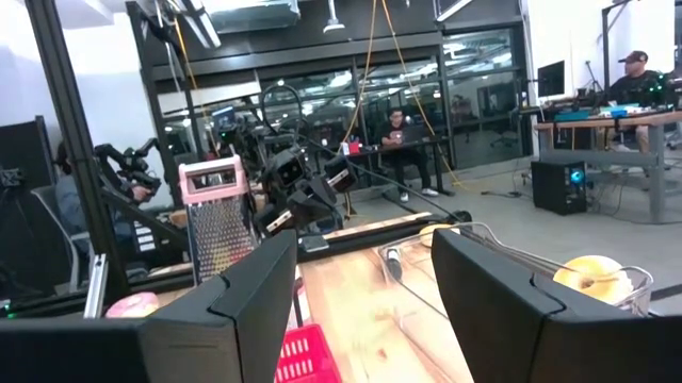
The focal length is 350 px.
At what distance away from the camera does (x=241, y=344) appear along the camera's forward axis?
0.061 metres

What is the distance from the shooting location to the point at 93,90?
262.0 centimetres

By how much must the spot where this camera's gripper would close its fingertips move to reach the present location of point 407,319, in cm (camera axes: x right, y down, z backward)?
(8.6, 16.2, -37.7)

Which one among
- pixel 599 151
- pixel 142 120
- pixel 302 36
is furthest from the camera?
pixel 302 36

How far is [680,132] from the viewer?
9.896 ft

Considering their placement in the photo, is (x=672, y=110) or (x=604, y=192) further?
(x=604, y=192)

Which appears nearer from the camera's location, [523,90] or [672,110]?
[672,110]

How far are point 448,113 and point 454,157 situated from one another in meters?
0.644

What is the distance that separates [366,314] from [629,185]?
11.939 feet

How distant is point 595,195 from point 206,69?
4.540m

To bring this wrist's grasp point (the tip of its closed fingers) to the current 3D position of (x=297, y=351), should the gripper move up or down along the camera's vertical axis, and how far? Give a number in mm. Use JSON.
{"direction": "down", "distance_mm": 162}

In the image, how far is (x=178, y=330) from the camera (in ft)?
0.138

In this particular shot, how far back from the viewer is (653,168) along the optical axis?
275.1cm

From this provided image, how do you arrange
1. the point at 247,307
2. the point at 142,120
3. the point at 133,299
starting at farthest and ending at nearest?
the point at 142,120 → the point at 133,299 → the point at 247,307

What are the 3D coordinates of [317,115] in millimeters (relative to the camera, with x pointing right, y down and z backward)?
(-292, -1021, -4675)

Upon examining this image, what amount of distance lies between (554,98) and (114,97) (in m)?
4.092

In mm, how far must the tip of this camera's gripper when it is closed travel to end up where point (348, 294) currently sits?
506

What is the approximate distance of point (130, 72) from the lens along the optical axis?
264.2cm

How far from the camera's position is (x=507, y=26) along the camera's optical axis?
4898 millimetres

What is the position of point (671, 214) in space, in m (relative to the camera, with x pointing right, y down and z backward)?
(2.787, 0.193, -2.878)

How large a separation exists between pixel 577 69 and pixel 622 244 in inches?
106.80

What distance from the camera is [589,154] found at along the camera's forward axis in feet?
10.474

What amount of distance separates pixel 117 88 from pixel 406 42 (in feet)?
11.663

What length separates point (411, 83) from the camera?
478.7 centimetres

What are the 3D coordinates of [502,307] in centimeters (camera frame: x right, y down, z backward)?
(3.4, 2.4, -7.1)

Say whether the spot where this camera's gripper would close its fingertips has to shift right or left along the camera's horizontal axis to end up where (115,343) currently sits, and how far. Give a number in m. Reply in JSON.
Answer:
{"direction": "left", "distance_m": 0.032}

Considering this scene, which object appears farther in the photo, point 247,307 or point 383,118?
point 383,118
